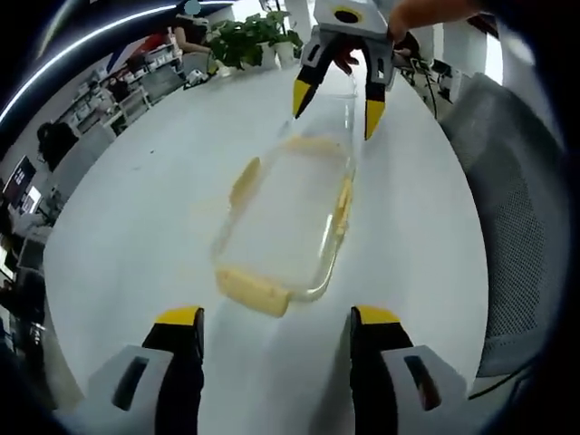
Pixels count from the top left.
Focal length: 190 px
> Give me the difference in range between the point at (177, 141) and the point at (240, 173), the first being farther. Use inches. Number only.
4.2
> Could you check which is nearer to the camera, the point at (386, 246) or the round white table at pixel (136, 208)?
point at (386, 246)
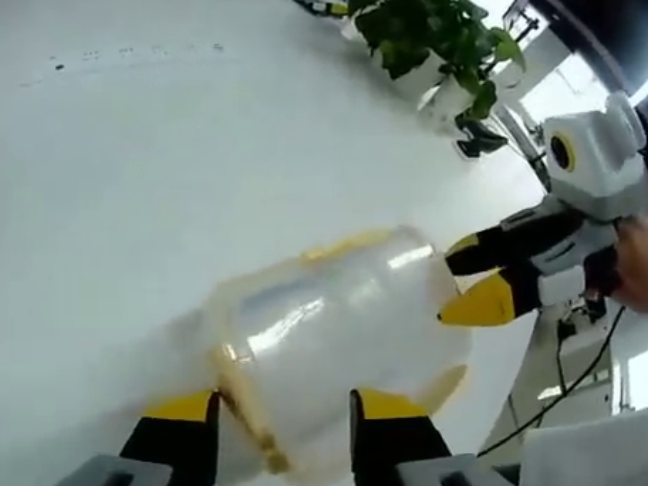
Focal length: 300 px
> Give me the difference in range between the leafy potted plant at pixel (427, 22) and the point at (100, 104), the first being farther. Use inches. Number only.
8.0
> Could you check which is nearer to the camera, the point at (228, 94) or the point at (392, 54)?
point at (228, 94)
